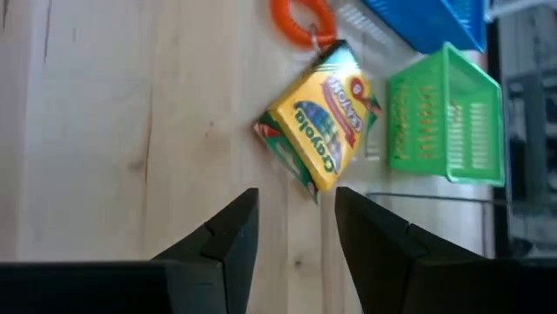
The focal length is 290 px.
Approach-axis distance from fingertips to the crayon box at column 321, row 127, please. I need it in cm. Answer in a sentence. Along the gripper's pointing direction, the crayon box at column 321, row 127 lies ahead of the fingertips by 9.5 centimetres.
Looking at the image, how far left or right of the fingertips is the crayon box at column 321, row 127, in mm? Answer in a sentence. To line the gripper up with the crayon box at column 321, row 127, it needs to move 20 millimetres right.
